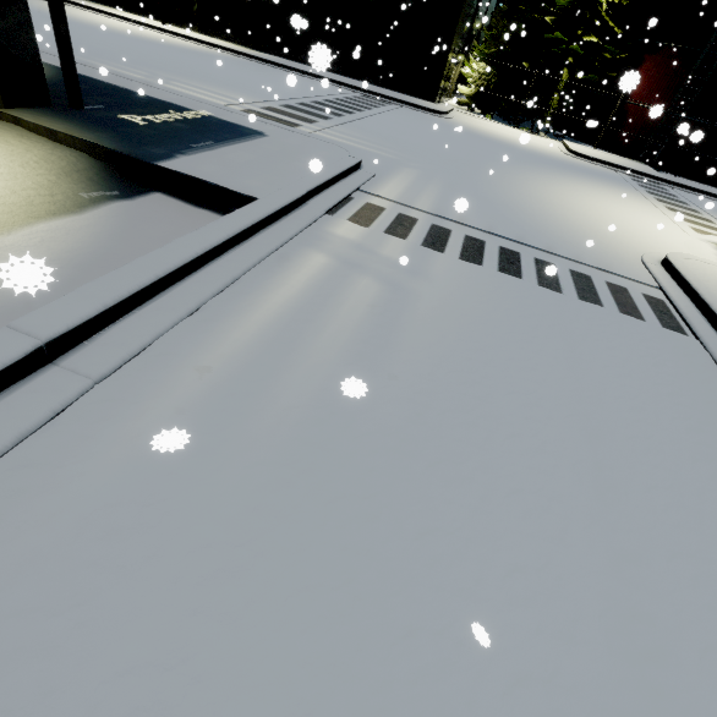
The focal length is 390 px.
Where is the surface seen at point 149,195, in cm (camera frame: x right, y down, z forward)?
(-342, -268, 640)

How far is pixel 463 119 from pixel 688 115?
12773mm

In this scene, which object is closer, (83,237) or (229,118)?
(83,237)

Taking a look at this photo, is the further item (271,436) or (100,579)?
(271,436)

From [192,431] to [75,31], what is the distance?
23289 mm

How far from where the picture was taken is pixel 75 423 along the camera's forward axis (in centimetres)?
281

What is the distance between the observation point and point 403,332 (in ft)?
15.0

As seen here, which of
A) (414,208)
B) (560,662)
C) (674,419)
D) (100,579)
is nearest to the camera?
(100,579)

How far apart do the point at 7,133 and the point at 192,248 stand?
4871 millimetres

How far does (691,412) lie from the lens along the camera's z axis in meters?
4.61

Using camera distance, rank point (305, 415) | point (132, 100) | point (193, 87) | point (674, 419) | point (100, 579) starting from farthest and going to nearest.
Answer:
1. point (193, 87)
2. point (132, 100)
3. point (674, 419)
4. point (305, 415)
5. point (100, 579)

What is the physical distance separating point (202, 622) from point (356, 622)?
2.74 ft

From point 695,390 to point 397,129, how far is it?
1472cm

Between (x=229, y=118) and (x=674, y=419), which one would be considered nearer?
(x=674, y=419)

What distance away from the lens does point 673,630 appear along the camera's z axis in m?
2.60

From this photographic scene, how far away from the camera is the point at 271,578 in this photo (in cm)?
233

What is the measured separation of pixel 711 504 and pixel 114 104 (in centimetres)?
1193

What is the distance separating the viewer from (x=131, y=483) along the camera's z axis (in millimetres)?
2573

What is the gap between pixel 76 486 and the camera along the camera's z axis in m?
2.48

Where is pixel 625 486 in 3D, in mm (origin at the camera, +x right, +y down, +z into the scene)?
(2391, 1142, 3502)

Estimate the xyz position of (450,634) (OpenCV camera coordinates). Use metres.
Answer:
(0.54, 1.61, 2.31)

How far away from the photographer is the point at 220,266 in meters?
4.68

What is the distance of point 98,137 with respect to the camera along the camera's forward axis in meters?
6.64
